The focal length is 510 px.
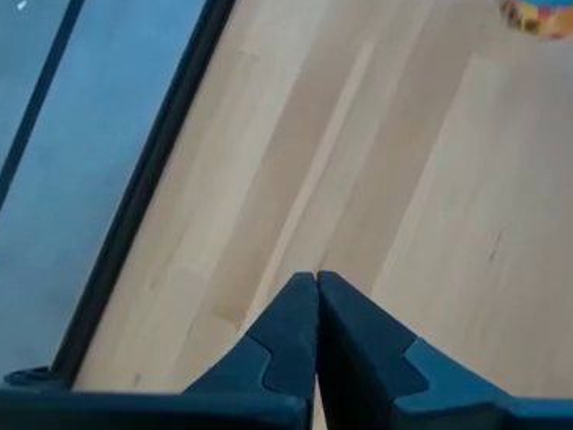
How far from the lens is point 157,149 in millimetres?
508

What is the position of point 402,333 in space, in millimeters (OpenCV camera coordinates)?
(17, 18, 77)

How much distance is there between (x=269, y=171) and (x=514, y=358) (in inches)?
9.93

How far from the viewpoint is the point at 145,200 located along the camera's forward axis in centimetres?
51.4

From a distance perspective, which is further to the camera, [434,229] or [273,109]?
[273,109]

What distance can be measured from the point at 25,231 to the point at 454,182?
1657 millimetres

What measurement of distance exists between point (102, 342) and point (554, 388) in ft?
1.326

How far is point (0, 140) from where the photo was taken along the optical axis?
182.2cm

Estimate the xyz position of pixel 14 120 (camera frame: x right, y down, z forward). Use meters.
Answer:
(-0.999, -0.349, 1.811)

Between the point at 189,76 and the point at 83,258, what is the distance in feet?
4.102

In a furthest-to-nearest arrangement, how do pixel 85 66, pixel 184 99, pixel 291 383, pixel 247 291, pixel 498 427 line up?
pixel 85 66 → pixel 184 99 → pixel 247 291 → pixel 291 383 → pixel 498 427

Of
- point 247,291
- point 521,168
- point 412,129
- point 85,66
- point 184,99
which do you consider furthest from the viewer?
point 85,66

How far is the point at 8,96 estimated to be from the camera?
1.844 meters

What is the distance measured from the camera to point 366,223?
43.5 centimetres

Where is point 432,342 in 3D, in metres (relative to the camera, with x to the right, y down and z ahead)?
(0.114, 0.100, 0.403)

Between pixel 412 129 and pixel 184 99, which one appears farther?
pixel 184 99

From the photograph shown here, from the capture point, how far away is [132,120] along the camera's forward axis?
1.610 m

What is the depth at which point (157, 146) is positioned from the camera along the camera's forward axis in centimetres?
50.8

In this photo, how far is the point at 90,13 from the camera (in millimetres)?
1754

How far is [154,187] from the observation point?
516mm

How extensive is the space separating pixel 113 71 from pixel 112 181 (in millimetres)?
383

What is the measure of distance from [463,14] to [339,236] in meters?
0.215

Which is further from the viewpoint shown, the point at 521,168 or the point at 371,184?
the point at 371,184
